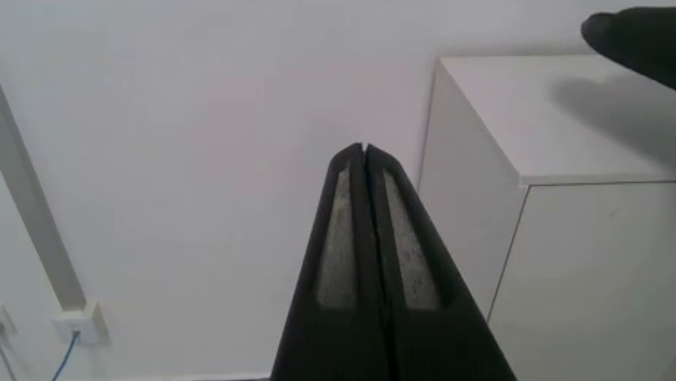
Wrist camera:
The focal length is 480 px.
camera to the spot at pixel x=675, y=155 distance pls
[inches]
About 13.5 inches.

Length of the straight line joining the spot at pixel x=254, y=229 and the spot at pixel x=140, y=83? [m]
Around 0.226 metres.

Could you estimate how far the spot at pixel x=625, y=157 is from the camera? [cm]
Around 33.7 centimetres.

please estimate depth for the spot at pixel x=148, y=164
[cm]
54.9 centimetres or so.

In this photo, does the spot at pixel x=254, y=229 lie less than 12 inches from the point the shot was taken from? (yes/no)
no

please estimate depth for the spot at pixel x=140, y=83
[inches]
About 19.4 inches.

